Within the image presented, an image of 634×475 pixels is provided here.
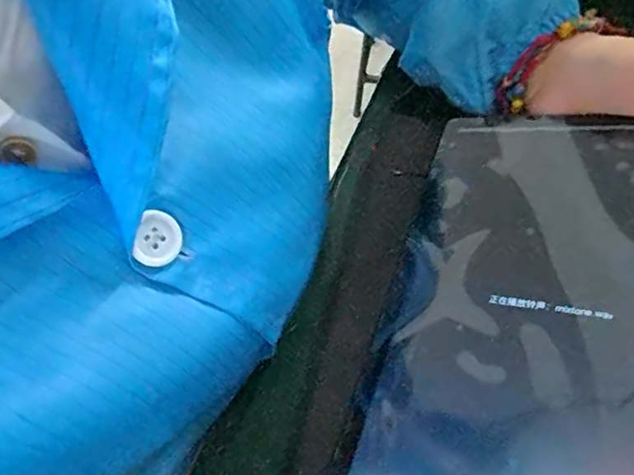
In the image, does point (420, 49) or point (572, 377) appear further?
point (420, 49)

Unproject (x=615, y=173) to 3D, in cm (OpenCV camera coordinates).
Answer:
(15.1, -3.1, 25.5)

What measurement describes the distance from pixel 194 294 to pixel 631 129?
0.787 feet

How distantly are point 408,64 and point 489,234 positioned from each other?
135 millimetres

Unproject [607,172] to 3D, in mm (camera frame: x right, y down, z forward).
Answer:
(149, -31, 257)

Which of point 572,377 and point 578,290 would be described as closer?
point 572,377

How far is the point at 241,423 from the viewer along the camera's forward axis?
0.240m

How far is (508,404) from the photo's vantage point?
20.8cm

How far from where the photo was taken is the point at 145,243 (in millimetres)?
177

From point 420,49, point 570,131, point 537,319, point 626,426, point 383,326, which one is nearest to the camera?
point 626,426

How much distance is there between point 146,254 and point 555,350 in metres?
0.176

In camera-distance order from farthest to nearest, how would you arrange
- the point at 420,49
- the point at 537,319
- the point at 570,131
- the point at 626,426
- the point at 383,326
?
the point at 420,49
the point at 570,131
the point at 383,326
the point at 537,319
the point at 626,426

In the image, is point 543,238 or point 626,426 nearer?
point 626,426

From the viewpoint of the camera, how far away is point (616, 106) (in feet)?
0.891

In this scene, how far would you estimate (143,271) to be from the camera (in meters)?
0.177

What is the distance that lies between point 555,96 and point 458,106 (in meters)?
0.056

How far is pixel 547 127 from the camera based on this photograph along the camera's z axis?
28.9 cm

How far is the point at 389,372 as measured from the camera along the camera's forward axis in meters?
0.237

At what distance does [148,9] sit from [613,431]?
0.224 meters

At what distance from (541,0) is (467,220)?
0.129 metres

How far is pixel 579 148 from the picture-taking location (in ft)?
0.896

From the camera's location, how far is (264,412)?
0.792 ft

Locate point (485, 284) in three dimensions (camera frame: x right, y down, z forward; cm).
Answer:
(8.4, 2.5, 24.4)
